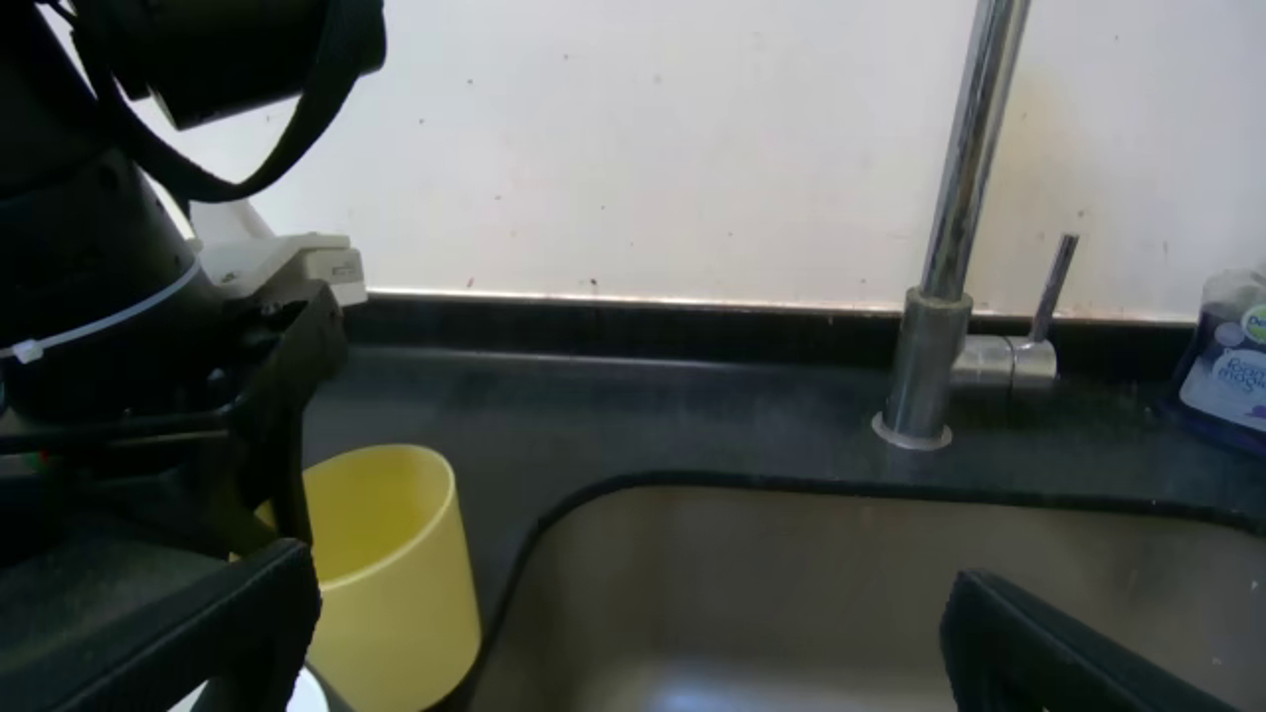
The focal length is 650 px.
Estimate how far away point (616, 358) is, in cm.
50.8
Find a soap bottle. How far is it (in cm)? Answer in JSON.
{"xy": [1219, 378], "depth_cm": 39.1}
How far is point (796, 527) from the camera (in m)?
0.368
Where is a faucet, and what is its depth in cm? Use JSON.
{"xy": [946, 358], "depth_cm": 37.1}
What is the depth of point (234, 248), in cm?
23.5
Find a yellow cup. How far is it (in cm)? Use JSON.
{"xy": [392, 649], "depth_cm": 22.1}
